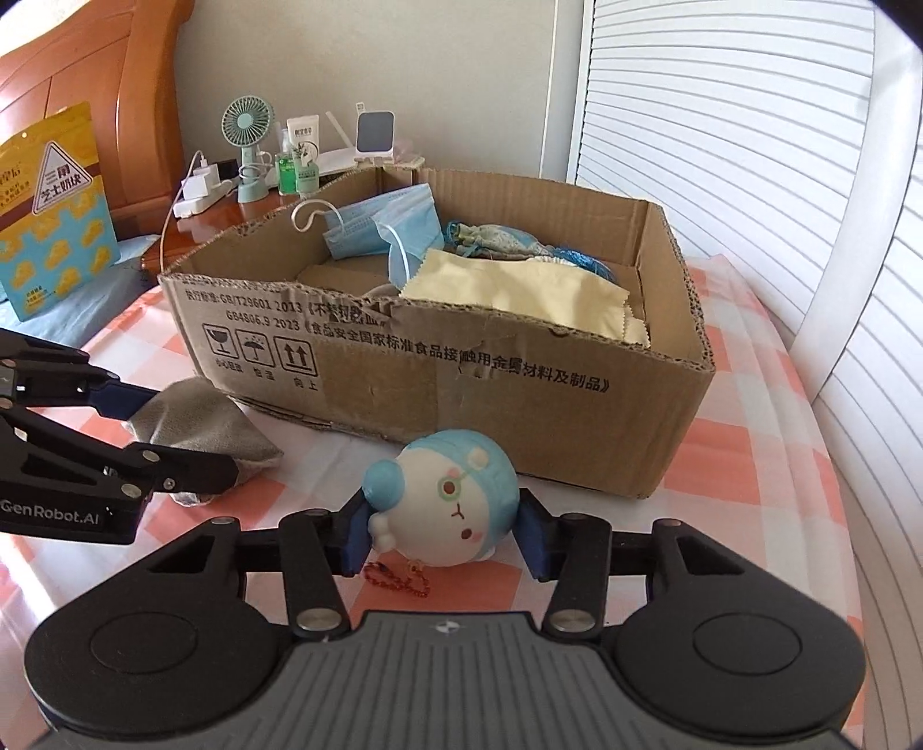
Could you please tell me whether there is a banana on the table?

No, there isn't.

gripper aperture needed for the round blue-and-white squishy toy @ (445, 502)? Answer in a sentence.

The real width of the round blue-and-white squishy toy @ (445, 502) is roughly 45 millimeters.

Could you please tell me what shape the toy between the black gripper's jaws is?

Round, like a ball.

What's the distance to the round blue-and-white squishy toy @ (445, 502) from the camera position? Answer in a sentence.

The round blue-and-white squishy toy @ (445, 502) sits 123 millimeters from the camera.

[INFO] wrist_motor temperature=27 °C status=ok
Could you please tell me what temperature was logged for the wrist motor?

27 °C

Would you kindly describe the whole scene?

A black gripper is in the foreground with a small blue-and-white toy between its jaws, over a table with a pale and reddish checked surface. Behind it is an open cardboard box holding some crumpled items, and another black gripper at the left is by a grey object. In the background there are a small green fan, other small items, a wooden piece of furniture and white slatted panels.

